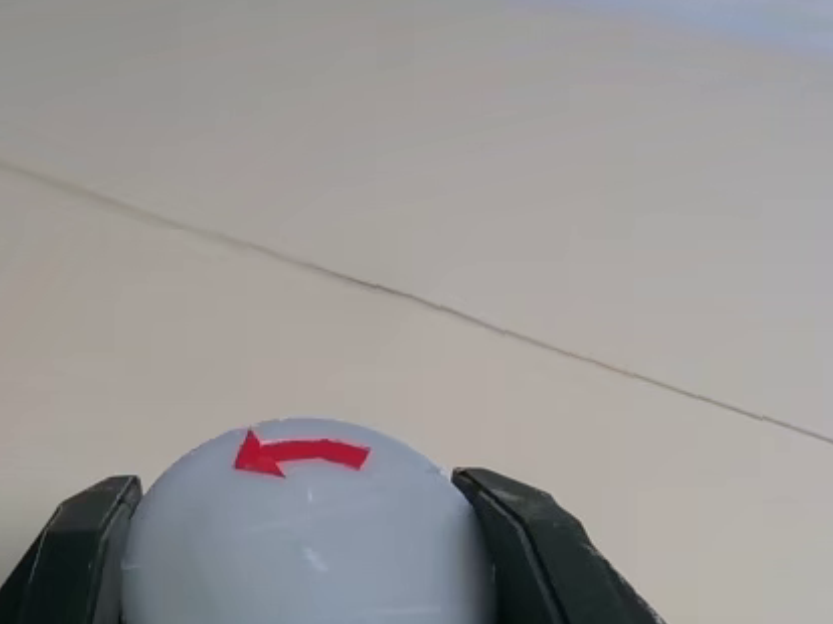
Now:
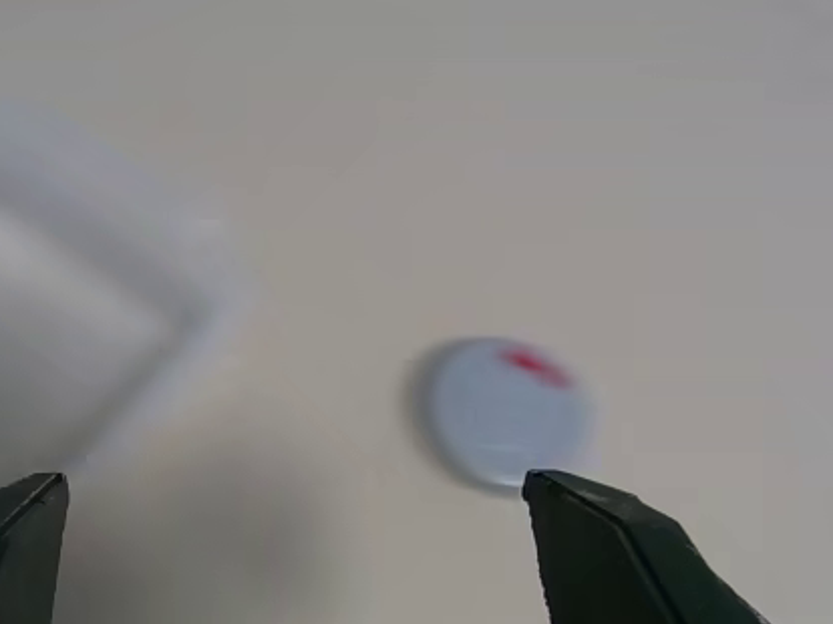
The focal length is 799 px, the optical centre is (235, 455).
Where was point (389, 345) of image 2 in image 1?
out of view
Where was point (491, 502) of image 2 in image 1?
out of view
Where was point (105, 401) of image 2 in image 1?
out of view
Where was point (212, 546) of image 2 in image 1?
out of view
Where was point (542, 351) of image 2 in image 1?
out of view
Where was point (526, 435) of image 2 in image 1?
out of view
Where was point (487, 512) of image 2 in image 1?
out of view
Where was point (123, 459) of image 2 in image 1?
out of view
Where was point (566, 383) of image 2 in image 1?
out of view
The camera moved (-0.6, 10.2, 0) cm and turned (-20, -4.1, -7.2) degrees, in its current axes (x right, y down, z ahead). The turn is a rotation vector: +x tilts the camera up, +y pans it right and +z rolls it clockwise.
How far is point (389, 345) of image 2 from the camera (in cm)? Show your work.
In image 1: out of view, so can't triangulate
Depth ≈ 23.4 cm
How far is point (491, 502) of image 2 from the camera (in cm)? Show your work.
In image 1: out of view, so can't triangulate
Depth ≈ 21.2 cm
